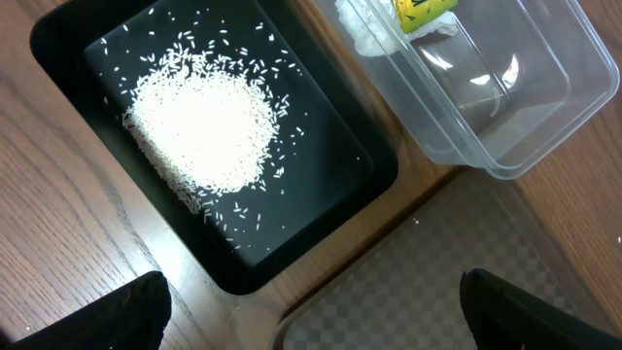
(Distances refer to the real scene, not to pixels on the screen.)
A straight line from the spot at pixel (516, 52) to the spot at pixel (300, 56) would be 0.203 metres long.
A string stretched from the spot at pixel (371, 302) to the spot at pixel (174, 181) would measure 0.222 metres.
Measured from the camera, the spot at pixel (174, 181) is 0.286 metres away.
The distance from the camera to the spot at pixel (17, 150) is 0.271 metres.
Along the camera's viewing axis, the spot at pixel (385, 293) is 0.314 metres out.
The spot at pixel (33, 274) appears at a camera distance of 0.273 metres.
